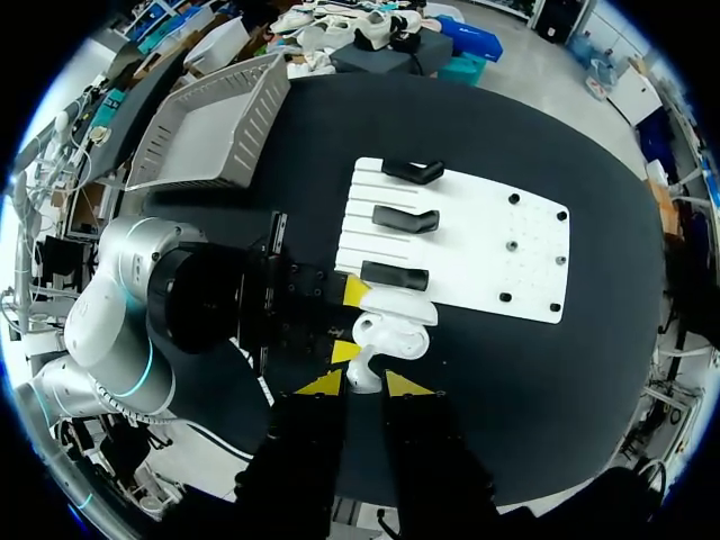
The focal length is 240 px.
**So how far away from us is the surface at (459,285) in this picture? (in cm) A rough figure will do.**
About 25 centimetres from the camera.

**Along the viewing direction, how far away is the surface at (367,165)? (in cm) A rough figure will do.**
Approximately 27 centimetres.

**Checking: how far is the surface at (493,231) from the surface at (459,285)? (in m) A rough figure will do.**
Approximately 0.08 metres.

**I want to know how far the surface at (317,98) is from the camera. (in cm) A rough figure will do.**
About 29 centimetres from the camera.

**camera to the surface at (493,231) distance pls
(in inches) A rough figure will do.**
It's about 10 inches away.

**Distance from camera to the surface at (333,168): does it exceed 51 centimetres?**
no

